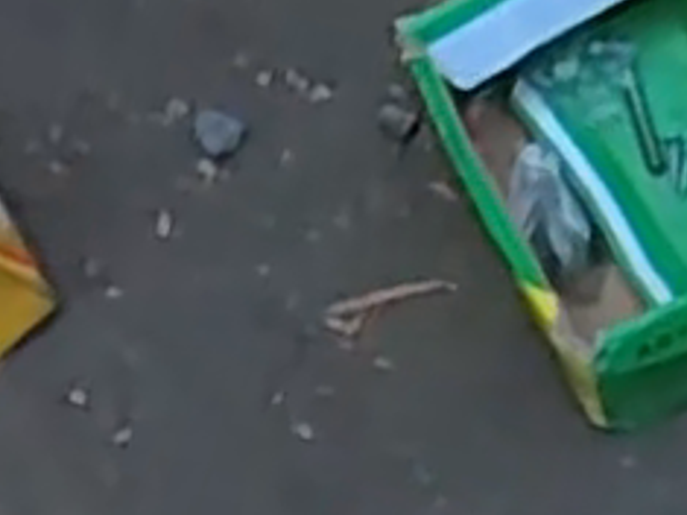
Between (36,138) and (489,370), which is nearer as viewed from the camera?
(489,370)

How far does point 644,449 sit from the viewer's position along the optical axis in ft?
1.969

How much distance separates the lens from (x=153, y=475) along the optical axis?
637mm

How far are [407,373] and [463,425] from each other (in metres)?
0.026

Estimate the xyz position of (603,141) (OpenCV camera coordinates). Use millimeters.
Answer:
(84, -37, 634)

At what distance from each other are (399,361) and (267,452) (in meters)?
0.050

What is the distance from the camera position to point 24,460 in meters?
0.648

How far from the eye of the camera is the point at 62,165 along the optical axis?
67.9cm

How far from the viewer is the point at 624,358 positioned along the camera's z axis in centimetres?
55.8

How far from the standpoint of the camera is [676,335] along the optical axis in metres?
0.558

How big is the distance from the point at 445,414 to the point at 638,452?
2.46 inches

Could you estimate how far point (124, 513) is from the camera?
0.635 m

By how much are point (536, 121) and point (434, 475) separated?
0.119 m

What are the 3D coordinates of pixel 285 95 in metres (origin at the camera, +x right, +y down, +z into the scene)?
(-0.019, -0.054, 0.672)

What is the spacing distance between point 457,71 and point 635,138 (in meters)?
0.066

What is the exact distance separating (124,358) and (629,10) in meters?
0.199

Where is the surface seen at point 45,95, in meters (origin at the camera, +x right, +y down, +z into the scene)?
(-0.101, -0.055, 0.691)

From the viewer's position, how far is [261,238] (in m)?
0.654

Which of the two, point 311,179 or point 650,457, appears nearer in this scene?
point 650,457

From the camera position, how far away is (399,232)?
648 mm

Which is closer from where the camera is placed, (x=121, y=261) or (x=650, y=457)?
(x=650, y=457)
